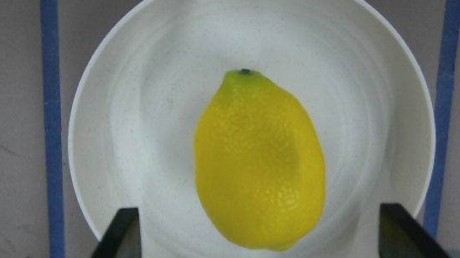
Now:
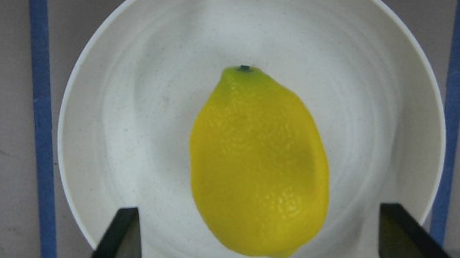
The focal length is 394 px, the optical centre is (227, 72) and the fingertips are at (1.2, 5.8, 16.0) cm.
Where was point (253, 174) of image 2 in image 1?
[254, 170]
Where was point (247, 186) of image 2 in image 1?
[249, 181]
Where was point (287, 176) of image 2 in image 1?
[286, 172]
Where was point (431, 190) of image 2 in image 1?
[423, 187]
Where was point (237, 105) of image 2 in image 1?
[239, 106]
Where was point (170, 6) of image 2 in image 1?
[175, 13]
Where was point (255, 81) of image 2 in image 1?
[255, 83]
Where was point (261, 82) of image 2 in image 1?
[261, 84]
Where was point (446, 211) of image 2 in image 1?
[439, 206]
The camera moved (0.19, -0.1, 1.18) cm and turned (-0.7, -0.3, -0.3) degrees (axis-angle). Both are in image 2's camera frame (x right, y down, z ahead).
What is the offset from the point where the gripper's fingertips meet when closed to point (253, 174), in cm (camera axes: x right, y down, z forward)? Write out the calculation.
Same point in image 1: (254, 170)
Lens distortion: small
With the camera's turn undone = (254, 170) rotated by (0.7, 0.3, 0.3) degrees = (255, 165)
Parallax in y = 165 − 174 = -9 px, too small to triangulate
Depth by eye ≈ 16.2 cm
Right of the camera = (x − centre x) × depth ÷ focal length = (253 − 227) × 16.2 ÷ 394 = 1.1 cm
Down from the camera = (y − centre y) × depth ÷ focal length = (174 − 72) × 16.2 ÷ 394 = 4.2 cm
Offset = (right, down, depth) − fingertips = (1.1, 4.2, 16.2) − (1.2, 5.8, 16.0) = (-0.1, -1.6, 0.2) cm
Would closing now pinch that exact spot? maybe
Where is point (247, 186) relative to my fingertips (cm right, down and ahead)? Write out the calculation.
Same point in image 1: (249, 181)
Lens distortion: small
With the camera's turn undone = (249, 181) rotated by (0.7, 0.3, 0.3) degrees = (250, 176)
Parallax in y = 176 − 186 = -10 px
Pixels from centre = 176 − 72 = 104 px
Depth = (focal length × move down − pixels from centre × move ahead) ÷ parallax = (394 × (-0.1) − 104 × 1.18) ÷ (-10) = (-39.4 − 122.72) ÷ (-10) = -162.12 ÷ (-10) = 16.2 cm
Right of the camera = (x − centre x) × depth ÷ focal length = (247 − 227) × 16.2 ÷ 394 = 0.8 cm
Down from the camera = (y − centre y) × depth ÷ focal length = (186 − 72) × 16.2 ÷ 394 = 4.7 cm
Offset = (right, down, depth) − fingertips = (0.8, 4.7, 16.2) − (1.2, 5.8, 16.0) = (-0.4, -1.1, 0.2) cm
Would closing now pinch that exact spot? maybe
